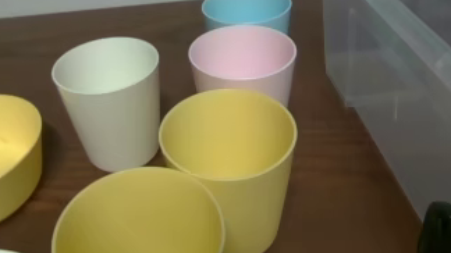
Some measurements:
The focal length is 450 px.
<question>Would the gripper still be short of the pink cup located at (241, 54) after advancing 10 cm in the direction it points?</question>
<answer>Yes</answer>
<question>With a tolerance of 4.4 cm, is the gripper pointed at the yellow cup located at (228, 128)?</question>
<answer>No</answer>
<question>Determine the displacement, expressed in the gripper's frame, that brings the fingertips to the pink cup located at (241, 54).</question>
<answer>Move the gripper 3.7 cm right, 7.4 cm down and 25.4 cm forward.</answer>
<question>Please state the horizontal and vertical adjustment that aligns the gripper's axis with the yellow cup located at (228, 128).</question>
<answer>Shift 2.3 cm right and 9.1 cm down.</answer>
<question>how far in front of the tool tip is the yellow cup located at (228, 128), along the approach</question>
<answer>Around 17.5 cm to go.</answer>
